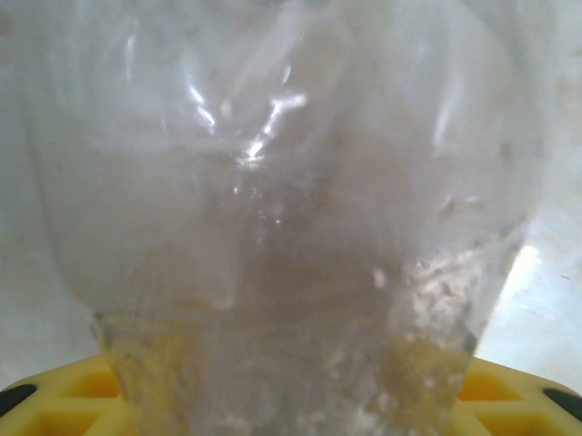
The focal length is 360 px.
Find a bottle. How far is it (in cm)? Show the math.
Location: (291, 226)
Edge pixels: (49, 217), (528, 217)
Size in the image = 528 - 49 = 479 px
Real size ≈ 12.5 cm
Distance = focal length * real size / size in the image = 360 * 12.5 / 479 = 9.4 cm
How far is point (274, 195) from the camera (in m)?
0.09
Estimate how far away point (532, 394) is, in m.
0.06
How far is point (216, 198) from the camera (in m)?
0.09
